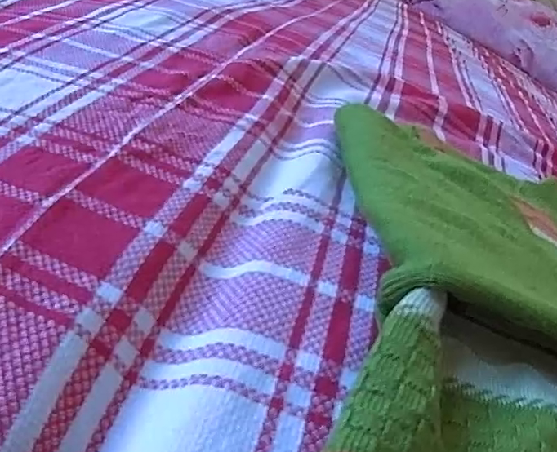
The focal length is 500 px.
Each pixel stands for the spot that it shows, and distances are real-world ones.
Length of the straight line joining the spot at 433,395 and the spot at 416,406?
The actual distance between the spot at 433,395 and the spot at 416,406 is close to 0.008 m.

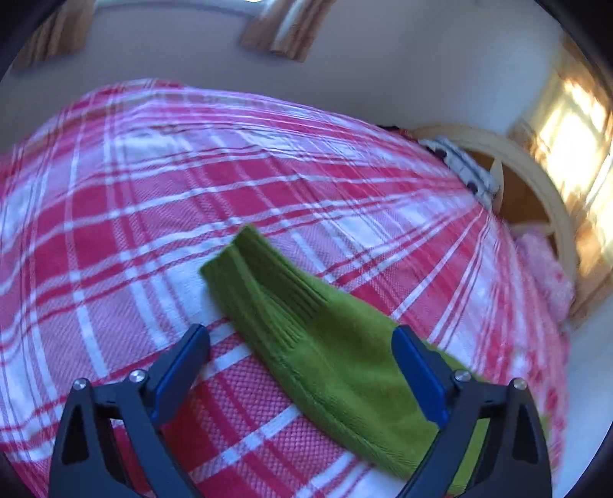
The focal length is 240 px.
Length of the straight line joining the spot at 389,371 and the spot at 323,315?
The actual distance between the spot at 389,371 and the spot at 323,315 is close to 0.055 m.

